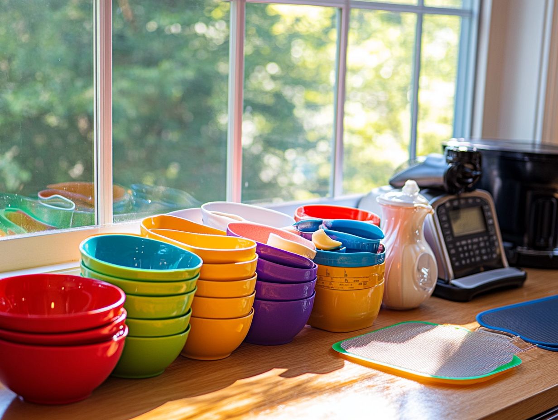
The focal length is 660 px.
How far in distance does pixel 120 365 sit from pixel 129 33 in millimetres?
713

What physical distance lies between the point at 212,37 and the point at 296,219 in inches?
18.7

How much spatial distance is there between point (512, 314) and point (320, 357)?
480 millimetres

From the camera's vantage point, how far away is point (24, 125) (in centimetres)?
121

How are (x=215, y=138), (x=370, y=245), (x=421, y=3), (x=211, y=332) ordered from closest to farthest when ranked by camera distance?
1. (x=211, y=332)
2. (x=370, y=245)
3. (x=215, y=138)
4. (x=421, y=3)

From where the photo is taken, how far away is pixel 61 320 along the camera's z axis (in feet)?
2.64

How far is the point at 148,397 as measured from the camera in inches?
35.6

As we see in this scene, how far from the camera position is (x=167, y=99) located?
157 centimetres

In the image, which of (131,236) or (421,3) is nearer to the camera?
(131,236)

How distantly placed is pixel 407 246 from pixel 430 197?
0.77ft

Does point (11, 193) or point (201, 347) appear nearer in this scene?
point (201, 347)

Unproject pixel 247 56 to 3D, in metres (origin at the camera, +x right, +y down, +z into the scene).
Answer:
(-0.07, -0.37, 1.57)

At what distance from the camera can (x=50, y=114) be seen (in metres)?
1.24

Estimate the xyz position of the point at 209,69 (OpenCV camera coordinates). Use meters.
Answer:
(-0.16, -0.32, 1.52)

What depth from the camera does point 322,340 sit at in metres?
1.16

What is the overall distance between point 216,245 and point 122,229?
33 cm

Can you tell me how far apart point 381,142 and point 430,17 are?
0.42 m

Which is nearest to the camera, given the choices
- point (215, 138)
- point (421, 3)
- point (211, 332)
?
point (211, 332)

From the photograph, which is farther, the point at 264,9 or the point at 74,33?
the point at 264,9

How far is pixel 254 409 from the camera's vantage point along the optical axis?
884mm

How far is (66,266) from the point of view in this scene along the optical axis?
126 centimetres

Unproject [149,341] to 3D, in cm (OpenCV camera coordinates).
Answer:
(-18, 18, 92)

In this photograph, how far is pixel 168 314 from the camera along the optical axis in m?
0.93
